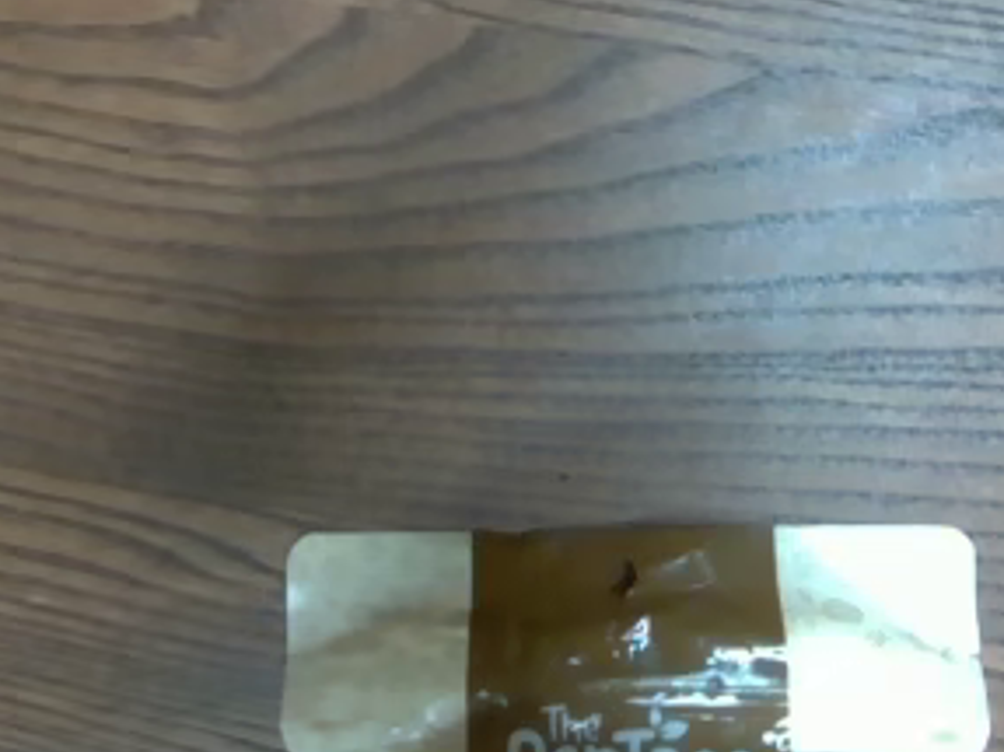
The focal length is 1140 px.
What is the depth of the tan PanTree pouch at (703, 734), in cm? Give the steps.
Actual span ≈ 15.5 cm
Edges: (285, 734), (984, 734)
Apparent span = 984 − 285 = 699 px
Depth = focal length × actual span ÷ apparent span = 1140 × 15.5 ÷ 699 = 25.3 cm
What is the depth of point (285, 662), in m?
0.272
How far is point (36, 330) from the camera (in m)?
0.276
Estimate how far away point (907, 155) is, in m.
0.251
